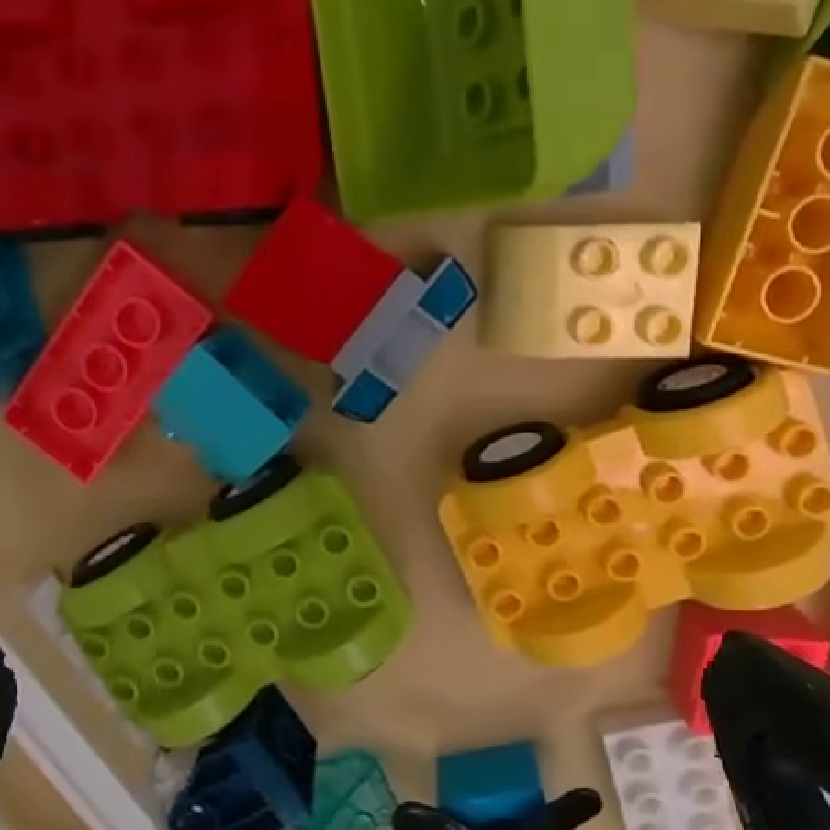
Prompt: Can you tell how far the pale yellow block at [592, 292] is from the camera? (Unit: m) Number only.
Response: 0.171

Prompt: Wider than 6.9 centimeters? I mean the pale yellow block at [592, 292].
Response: no

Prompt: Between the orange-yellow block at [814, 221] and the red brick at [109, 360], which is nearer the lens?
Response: orange-yellow block

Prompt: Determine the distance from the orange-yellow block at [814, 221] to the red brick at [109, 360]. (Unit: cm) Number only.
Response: 17.8

